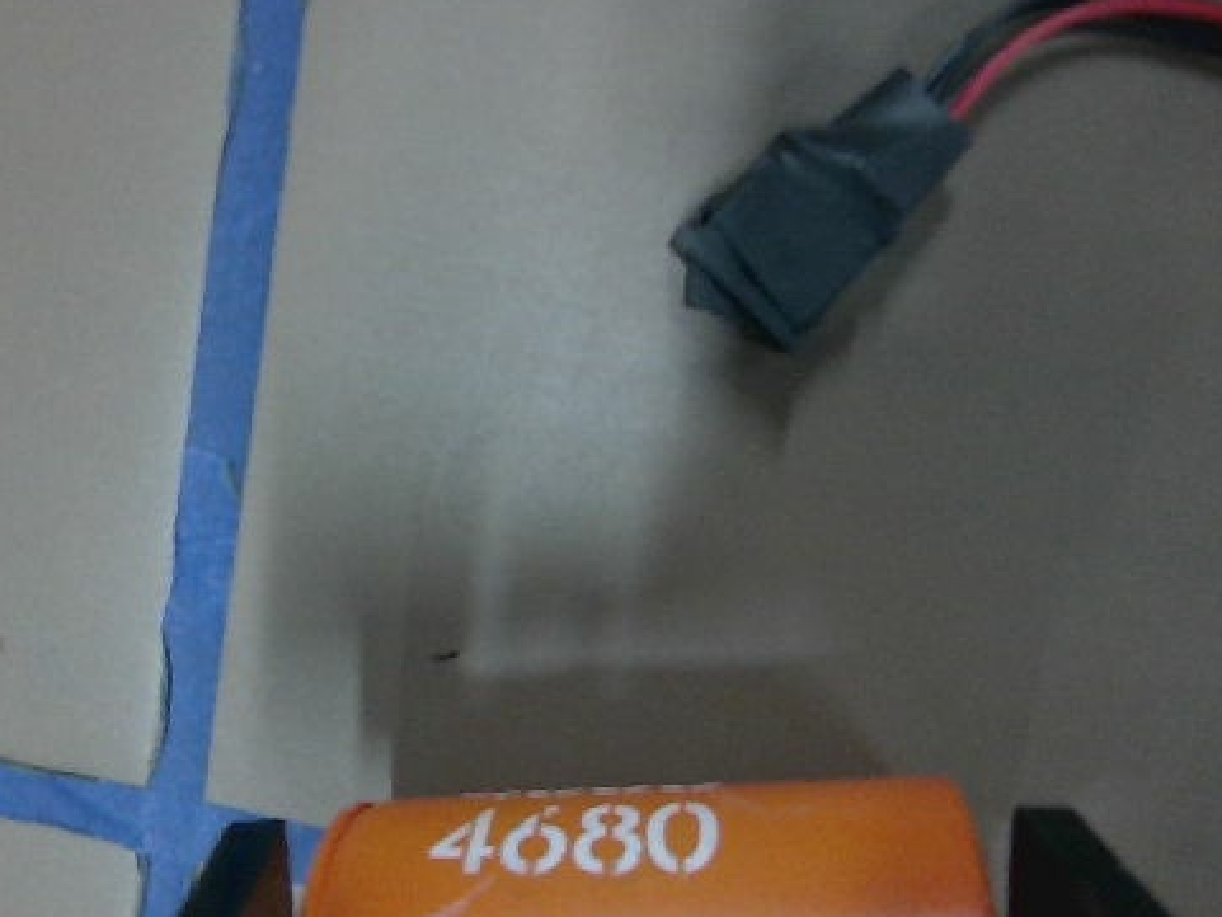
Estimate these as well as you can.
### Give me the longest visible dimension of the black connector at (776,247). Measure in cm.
3.8 cm.

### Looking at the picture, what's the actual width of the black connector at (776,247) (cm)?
1.9 cm.

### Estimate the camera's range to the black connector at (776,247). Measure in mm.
147 mm.

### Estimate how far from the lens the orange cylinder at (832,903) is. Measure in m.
0.129 m.

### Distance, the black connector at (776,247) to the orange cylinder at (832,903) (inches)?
3.0 in.

